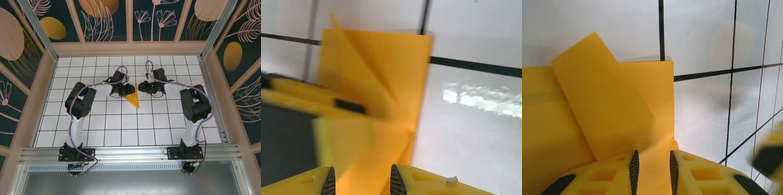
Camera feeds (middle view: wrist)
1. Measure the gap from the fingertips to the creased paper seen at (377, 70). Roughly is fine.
0.08 metres
